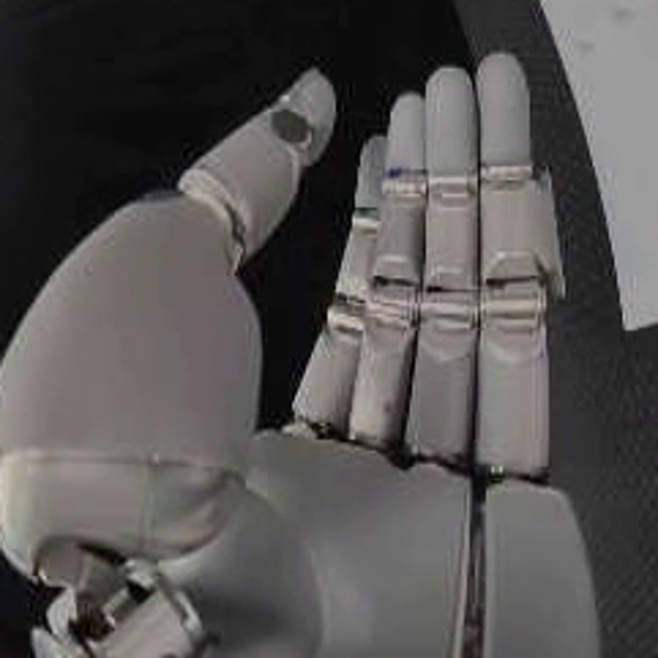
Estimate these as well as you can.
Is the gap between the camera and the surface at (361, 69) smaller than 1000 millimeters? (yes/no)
yes
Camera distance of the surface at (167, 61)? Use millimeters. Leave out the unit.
798
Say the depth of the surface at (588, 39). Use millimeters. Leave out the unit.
176
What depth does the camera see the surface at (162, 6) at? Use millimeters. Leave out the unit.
839
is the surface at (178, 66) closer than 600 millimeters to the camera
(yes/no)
no
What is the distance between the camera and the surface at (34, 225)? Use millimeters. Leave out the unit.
735
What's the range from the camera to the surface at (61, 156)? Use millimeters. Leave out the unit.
767
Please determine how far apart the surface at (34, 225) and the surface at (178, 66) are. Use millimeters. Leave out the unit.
515
